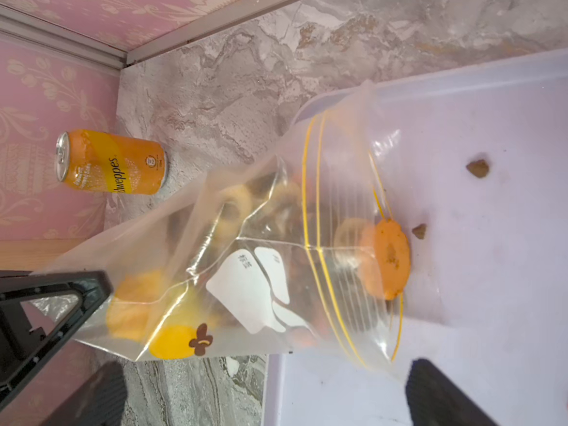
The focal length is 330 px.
Q: What sign is the orange cookie's horizontal offset from centre if leftward counts as positive, positive or negative?
A: negative
Q: If you faced the camera, which of your ears, right or left, would be farther from the tray near (551, 110)?
A: right
